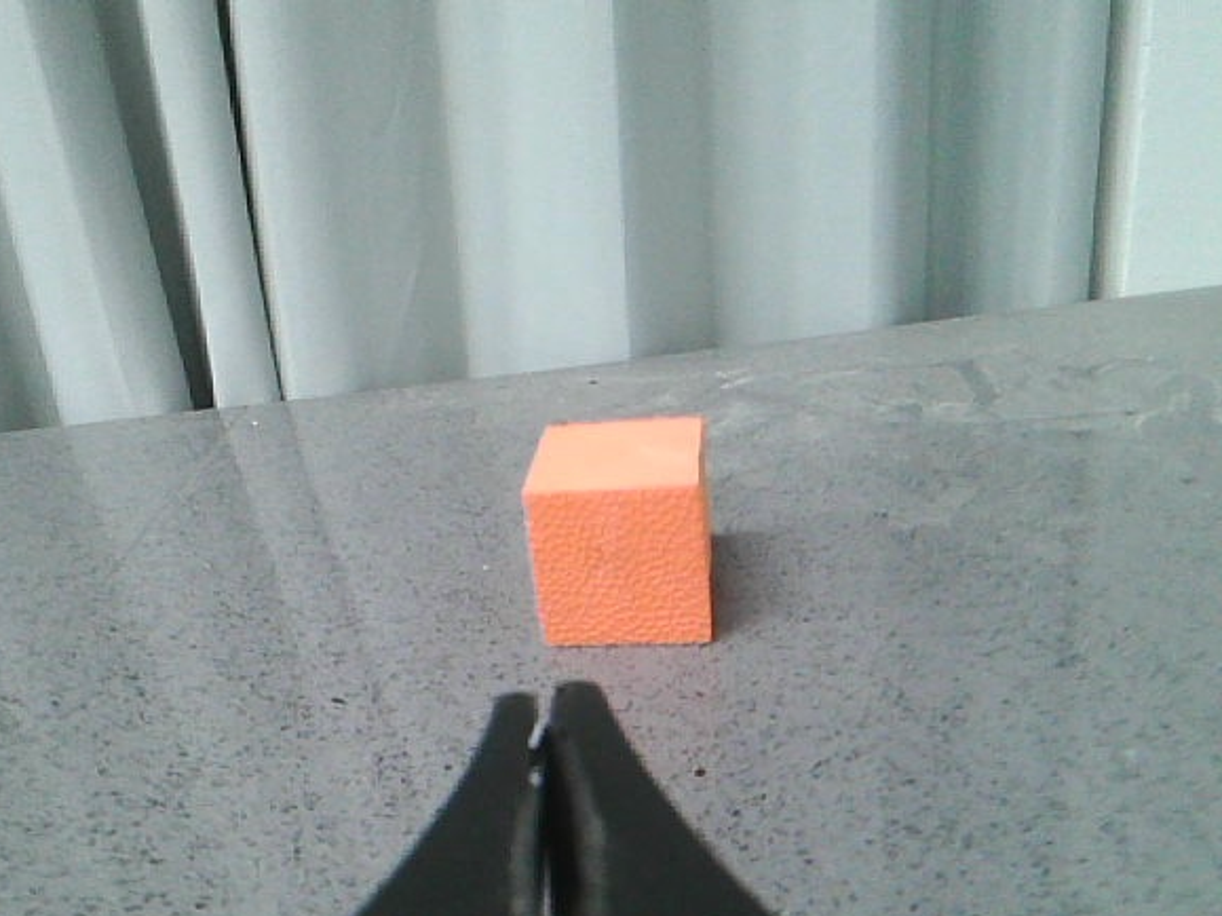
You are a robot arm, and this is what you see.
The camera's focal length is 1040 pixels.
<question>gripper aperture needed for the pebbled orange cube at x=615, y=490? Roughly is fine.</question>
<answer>6 cm, roughly.</answer>
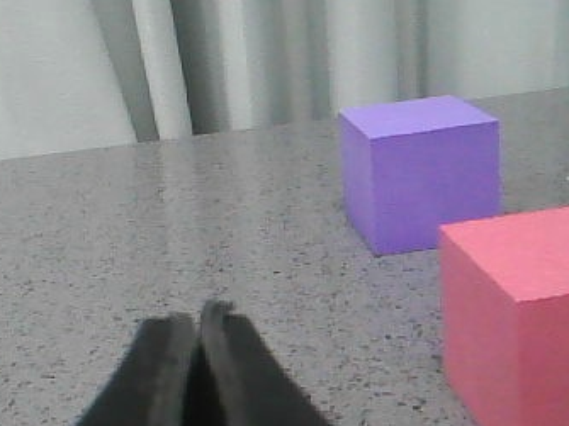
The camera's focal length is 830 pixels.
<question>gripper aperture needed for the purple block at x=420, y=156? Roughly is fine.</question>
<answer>8 cm, roughly.</answer>
